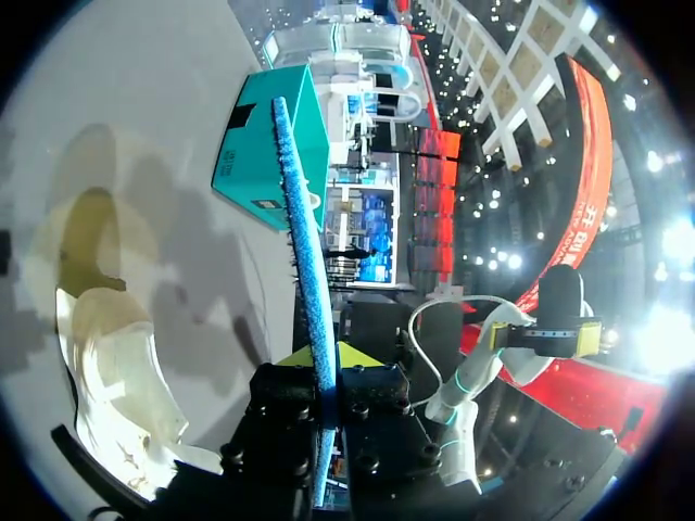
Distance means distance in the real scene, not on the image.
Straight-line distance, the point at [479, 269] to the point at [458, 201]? About 209 cm apart.
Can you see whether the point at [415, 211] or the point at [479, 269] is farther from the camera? That would be the point at [415, 211].
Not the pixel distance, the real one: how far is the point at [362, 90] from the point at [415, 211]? 356 cm
